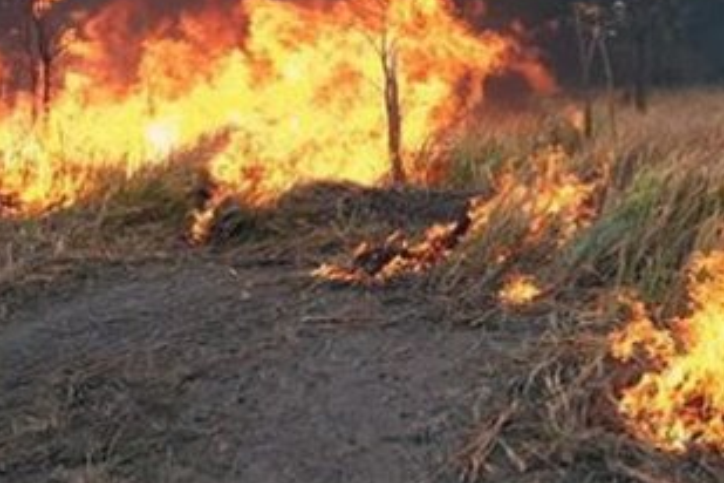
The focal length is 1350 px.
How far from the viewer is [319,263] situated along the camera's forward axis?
7333mm

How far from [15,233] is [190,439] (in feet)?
14.2

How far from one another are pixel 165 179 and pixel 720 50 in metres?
28.2

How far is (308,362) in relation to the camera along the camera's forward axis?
560cm

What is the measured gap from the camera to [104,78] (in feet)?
61.9

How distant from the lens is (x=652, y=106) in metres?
23.5

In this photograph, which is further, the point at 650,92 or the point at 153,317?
the point at 650,92

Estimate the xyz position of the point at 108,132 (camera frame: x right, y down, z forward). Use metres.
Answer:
(-2.55, -1.10, 13.67)

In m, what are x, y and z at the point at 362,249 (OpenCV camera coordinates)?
(0.00, 0.04, 7.26)

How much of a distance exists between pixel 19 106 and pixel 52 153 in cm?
934

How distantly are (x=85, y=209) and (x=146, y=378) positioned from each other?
3950mm

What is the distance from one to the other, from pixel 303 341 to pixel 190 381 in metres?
0.54

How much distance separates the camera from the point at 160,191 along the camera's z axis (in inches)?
372

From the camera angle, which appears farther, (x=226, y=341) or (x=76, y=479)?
(x=226, y=341)

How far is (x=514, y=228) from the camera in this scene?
668cm

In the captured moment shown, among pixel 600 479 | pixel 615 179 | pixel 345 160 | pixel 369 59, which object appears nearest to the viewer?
pixel 600 479

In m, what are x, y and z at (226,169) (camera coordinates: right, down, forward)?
(-0.94, -0.50, 9.38)

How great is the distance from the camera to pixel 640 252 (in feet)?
20.0

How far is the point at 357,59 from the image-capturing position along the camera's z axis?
13040 millimetres

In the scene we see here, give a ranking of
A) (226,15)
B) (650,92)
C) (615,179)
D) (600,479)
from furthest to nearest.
(650,92)
(226,15)
(615,179)
(600,479)

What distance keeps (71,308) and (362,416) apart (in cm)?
245

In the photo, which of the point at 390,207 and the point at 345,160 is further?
the point at 345,160

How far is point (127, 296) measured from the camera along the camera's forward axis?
698 cm
